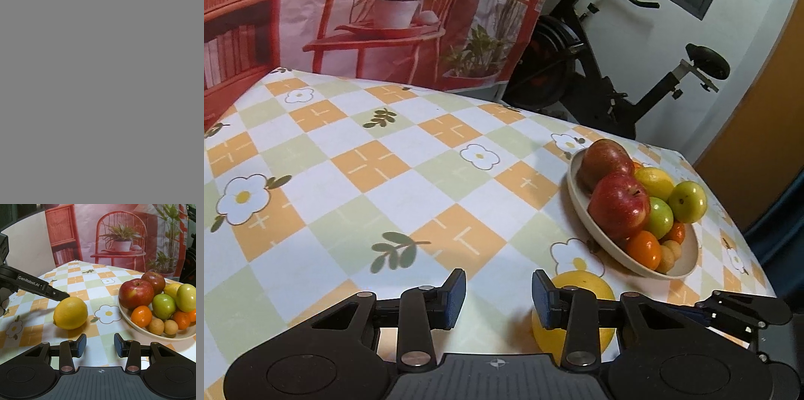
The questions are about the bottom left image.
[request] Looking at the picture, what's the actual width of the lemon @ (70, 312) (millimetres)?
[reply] It's about 59 millimetres across.
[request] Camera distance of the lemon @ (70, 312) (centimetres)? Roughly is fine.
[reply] That's 17 centimetres.
